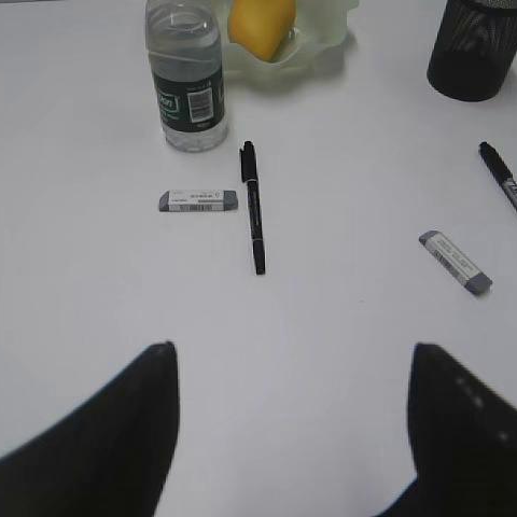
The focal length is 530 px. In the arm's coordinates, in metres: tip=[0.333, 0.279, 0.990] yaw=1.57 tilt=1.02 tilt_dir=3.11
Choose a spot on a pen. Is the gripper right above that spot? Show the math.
Pen: pixel (253, 204)
Spot straight below the gripper: below the image
Error right in the image ~ -0.016 m
Error up in the image ~ 0.246 m
Image right, in the arm's axes = (cos(yaw), sin(yaw)) = (cos(1.57), sin(1.57)) = (0.001, 1.000)
Image up, in the arm's axes = (-sin(yaw), cos(yaw)) = (-1.000, 0.001)
Move = error right * image right + error up * image up = -0.016 * (0.001, 1.000) + 0.246 * (-1.000, 0.001) = (-0.246, -0.016) m
Goal = tip + move = (0.333, 0.279) + (-0.246, -0.016) = (0.087, 0.263) m
Length of the move = sqrt((-0.246)**2 + (-0.016)**2) = 0.247 m
Lined up (within 0.02 m)? 0.247 >= 0.02, so no
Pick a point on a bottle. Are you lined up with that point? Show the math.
Bottle: pixel (186, 87)
Spot straight below the gripper: below the image
Error right in the image ~ -0.072 m
Error up in the image ~ 0.311 m
Image right, in the arm's axes = (cos(yaw), sin(yaw)) = (cos(1.57), sin(1.57)) = (0.001, 1.000)
Image up, in the arm's axes = (-sin(yaw), cos(yaw)) = (-1.000, 0.001)
Move = error right * image right + error up * image up = -0.072 * (0.001, 1.000) + 0.311 * (-1.000, 0.001) = (-0.311, -0.072) m
Goal = tip + move = (0.333, 0.279) + (-0.311, -0.072) = (0.022, 0.207) m
Length of the move = sqrt((-0.311)**2 + (-0.072)**2) = 0.319 m
Lined up (within 0.02 m)? 0.319 >= 0.02, so no
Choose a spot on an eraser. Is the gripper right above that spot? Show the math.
Eraser: pixel (197, 199)
Spot straight below the gripper: below the image
Error right in the image ~ -0.062 m
Error up in the image ~ 0.248 m
Image right, in the arm's axes = (cos(yaw), sin(yaw)) = (cos(1.57), sin(1.57)) = (0.001, 1.000)
Image up, in the arm's axes = (-sin(yaw), cos(yaw)) = (-1.000, 0.001)
Move = error right * image right + error up * image up = -0.062 * (0.001, 1.000) + 0.248 * (-1.000, 0.001) = (-0.248, -0.062) m
Goal = tip + move = (0.333, 0.279) + (-0.248, -0.062) = (0.085, 0.217) m
Length of the move = sqrt((-0.248)**2 + (-0.062)**2) = 0.256 m
Lined up (within 0.02 m)? 0.256 >= 0.02, so no
